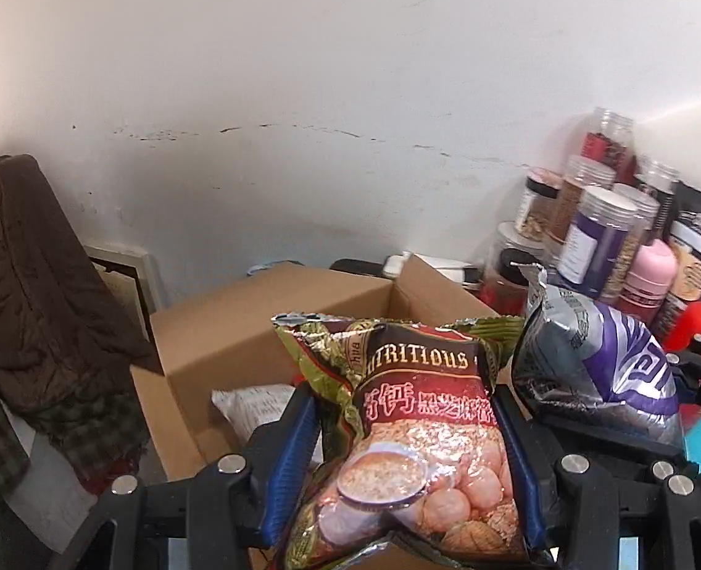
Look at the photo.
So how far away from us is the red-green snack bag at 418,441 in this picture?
2.7 inches

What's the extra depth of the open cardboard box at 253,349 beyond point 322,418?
8.1 inches

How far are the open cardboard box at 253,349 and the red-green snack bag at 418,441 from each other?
10.2 inches

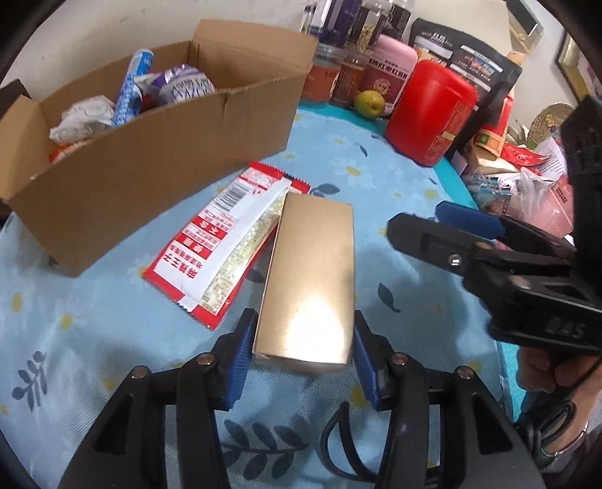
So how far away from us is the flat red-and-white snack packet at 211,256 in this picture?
5.3 inches

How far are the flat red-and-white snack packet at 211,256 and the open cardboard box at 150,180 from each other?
2.5 inches

